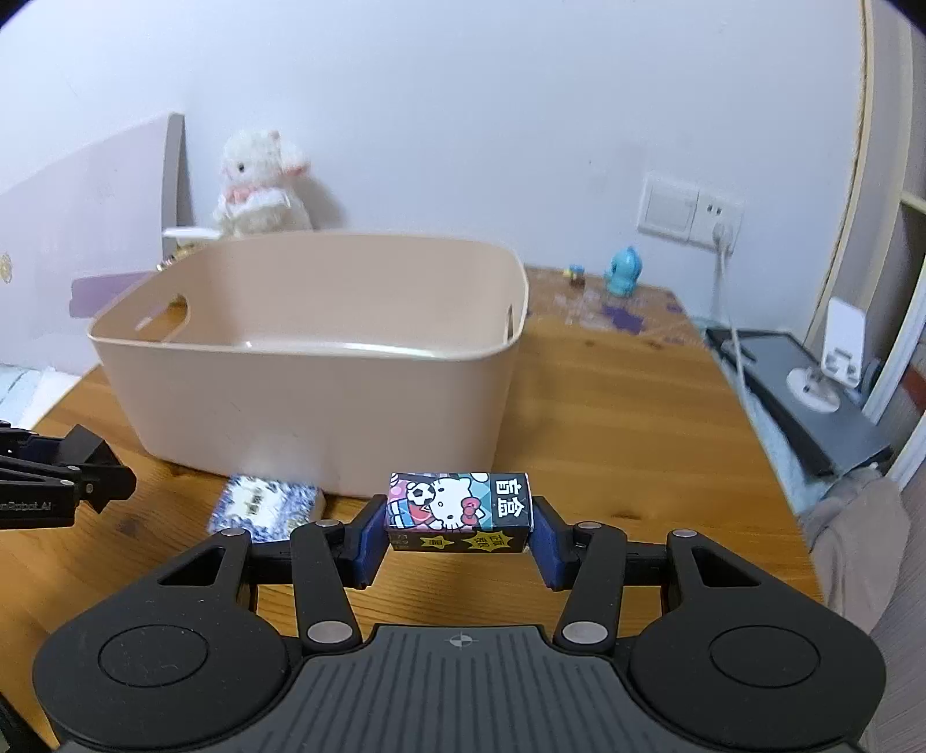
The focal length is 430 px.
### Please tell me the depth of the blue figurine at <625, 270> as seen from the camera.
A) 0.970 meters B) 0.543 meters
B)

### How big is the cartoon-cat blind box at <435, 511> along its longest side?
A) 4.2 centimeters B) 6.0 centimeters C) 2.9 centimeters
A)

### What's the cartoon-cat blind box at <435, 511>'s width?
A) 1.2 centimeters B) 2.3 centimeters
B)

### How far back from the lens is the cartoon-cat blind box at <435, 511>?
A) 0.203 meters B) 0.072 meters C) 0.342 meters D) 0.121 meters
D)

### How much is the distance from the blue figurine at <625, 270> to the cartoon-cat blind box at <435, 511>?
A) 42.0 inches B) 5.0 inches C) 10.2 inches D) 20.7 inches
D)

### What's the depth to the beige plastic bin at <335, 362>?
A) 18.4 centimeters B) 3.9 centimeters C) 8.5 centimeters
A)

